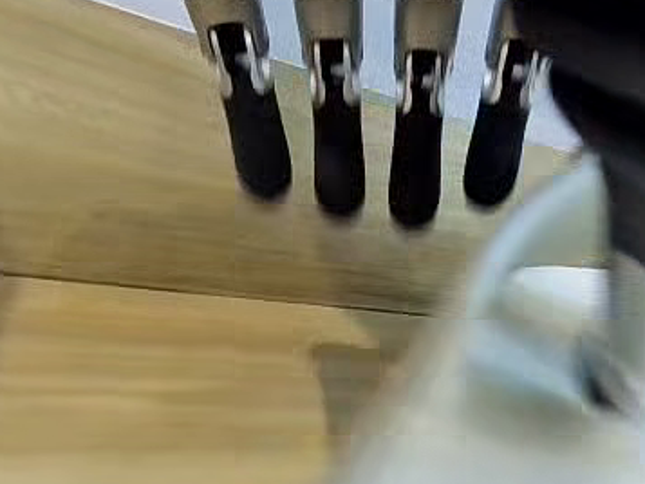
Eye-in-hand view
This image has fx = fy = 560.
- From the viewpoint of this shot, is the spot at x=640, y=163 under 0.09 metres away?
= Yes
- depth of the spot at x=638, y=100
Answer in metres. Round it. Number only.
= 0.07
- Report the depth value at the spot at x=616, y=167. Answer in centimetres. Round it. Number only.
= 7
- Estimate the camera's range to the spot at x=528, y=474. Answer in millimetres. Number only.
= 174
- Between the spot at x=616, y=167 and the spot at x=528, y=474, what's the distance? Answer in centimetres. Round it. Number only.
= 13
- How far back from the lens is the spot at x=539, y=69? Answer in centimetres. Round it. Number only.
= 13
